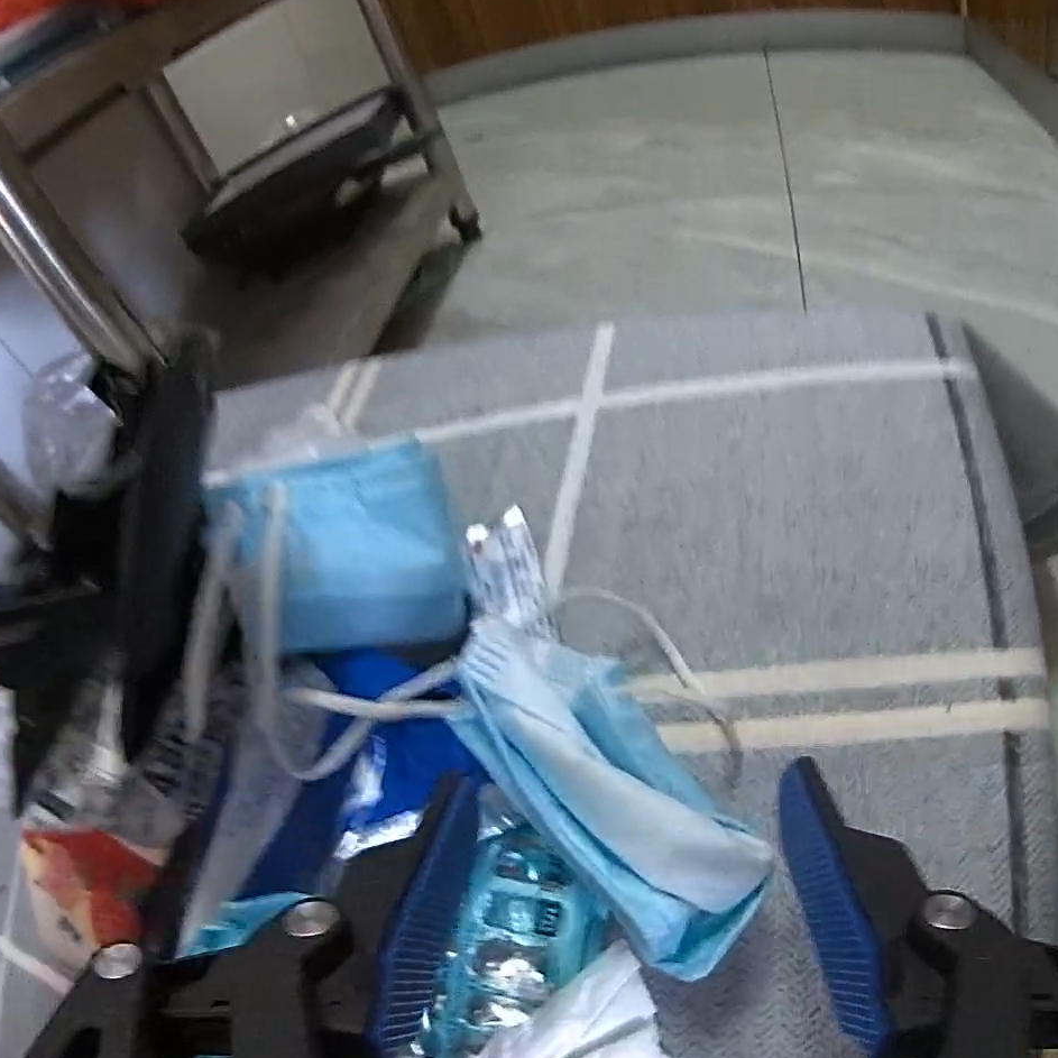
For a two-finger grasp, how wide is the blue face mask at [552, 723]? Use cm. No need to be exact. Leave out the unit. 3
Camera distance of the blue face mask at [552, 723]? Use cm. No need to be exact. Leave out the unit. 14
